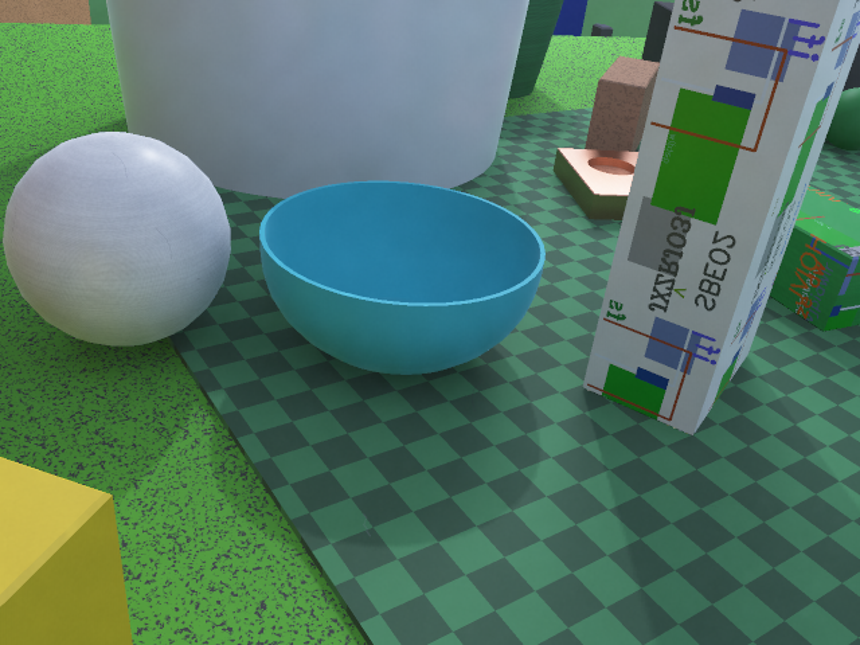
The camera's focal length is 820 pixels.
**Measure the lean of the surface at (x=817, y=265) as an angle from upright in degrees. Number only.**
0

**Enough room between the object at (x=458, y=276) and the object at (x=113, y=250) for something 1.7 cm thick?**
No

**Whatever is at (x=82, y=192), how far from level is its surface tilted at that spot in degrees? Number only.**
40

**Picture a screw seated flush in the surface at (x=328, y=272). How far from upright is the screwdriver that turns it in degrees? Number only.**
46

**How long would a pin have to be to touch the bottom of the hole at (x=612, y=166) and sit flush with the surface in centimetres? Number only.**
0.4

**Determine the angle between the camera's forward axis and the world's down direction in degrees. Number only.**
59

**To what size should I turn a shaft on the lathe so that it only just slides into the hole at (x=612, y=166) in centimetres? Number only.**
2.6

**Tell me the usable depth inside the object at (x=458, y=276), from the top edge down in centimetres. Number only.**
3.7

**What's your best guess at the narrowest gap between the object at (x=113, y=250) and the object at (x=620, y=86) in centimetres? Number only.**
25.7

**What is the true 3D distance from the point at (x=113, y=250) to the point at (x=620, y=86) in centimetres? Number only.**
31.2

